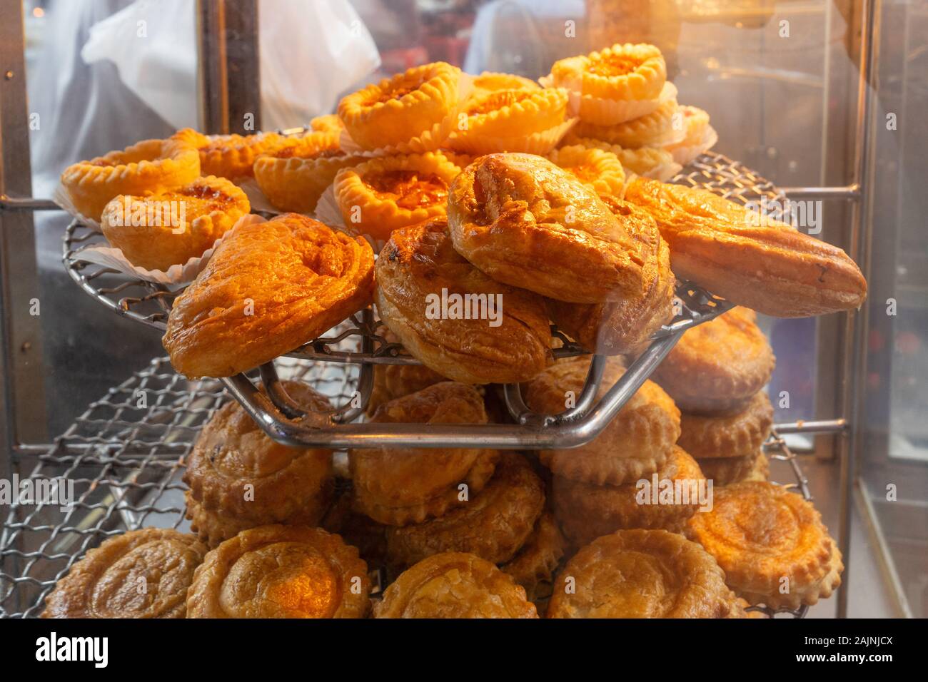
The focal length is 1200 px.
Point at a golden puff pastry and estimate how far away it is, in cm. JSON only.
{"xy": [748, 253], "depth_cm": 51.5}
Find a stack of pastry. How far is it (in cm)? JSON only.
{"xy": [723, 395], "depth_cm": 63.6}
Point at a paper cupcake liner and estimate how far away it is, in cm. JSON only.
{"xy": [157, 275], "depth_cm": 56.2}
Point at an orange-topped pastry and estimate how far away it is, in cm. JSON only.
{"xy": [281, 577], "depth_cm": 53.8}
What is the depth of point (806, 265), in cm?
51.0
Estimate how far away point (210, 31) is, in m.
0.80
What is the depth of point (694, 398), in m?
0.64
